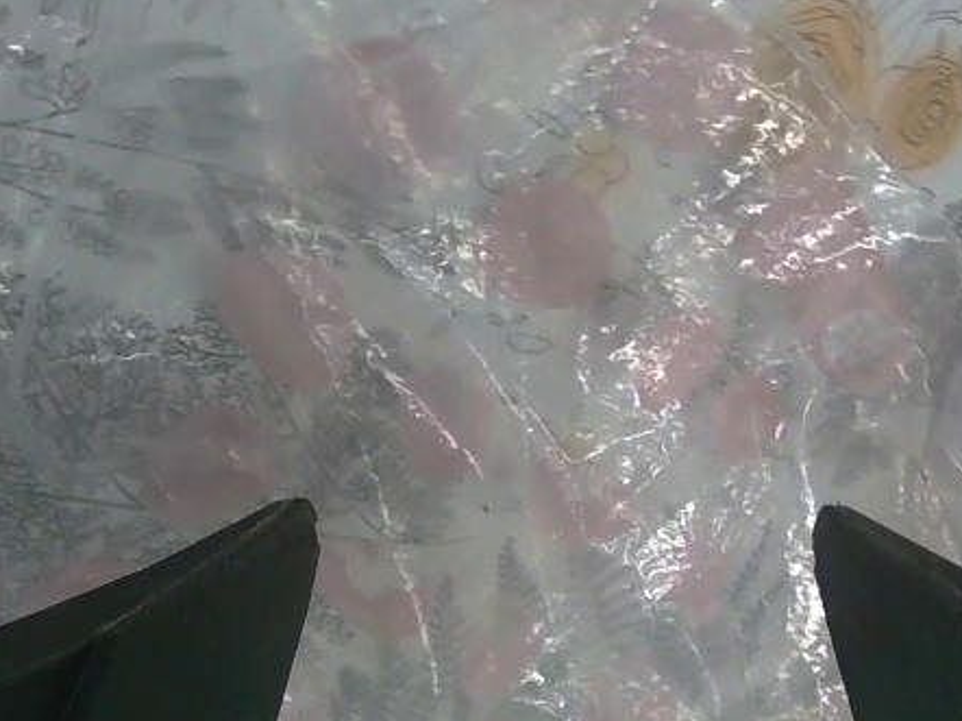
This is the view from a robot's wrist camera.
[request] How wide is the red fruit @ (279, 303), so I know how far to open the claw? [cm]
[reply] about 2.6cm
